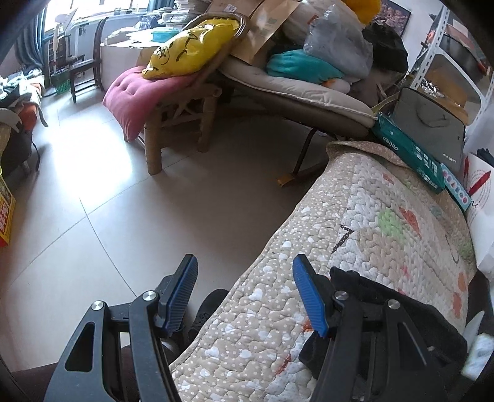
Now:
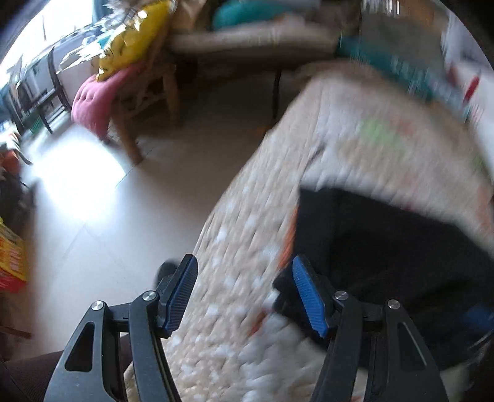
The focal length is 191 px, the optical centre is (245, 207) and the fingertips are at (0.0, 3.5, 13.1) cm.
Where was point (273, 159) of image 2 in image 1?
[305, 232]
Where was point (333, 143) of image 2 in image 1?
[356, 231]
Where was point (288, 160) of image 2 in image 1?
[320, 237]
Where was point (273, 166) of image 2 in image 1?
[306, 238]
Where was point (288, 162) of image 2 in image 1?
[320, 239]
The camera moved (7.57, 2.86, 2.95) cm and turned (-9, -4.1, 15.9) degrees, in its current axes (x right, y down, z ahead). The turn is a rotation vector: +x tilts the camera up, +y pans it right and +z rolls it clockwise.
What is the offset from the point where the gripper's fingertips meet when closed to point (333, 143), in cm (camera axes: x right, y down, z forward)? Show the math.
In image 1: (356, 231)
Lens distortion: too large to triangulate
Estimated depth ≈ 21.8 cm
Right of the camera ≈ 11.4 cm
Down from the camera ≈ -8.3 cm
Offset = (right, down, depth) - fingertips = (11.4, -8.3, 21.8) - (0.0, 3.5, 13.1) = (11.4, -11.8, 8.7) cm
Would closing now pinch that exact spot? no
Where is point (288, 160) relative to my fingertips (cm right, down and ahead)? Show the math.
In image 1: (320, 237)
Lens distortion: too large to triangulate
Estimated depth ≈ 22.1 cm
Right of the camera ≈ 5.2 cm
Down from the camera ≈ -5.7 cm
Offset = (right, down, depth) - fingertips = (5.2, -5.7, 22.1) - (0.0, 3.5, 13.1) = (5.2, -9.2, 9.0) cm
Would closing now pinch that exact spot? no
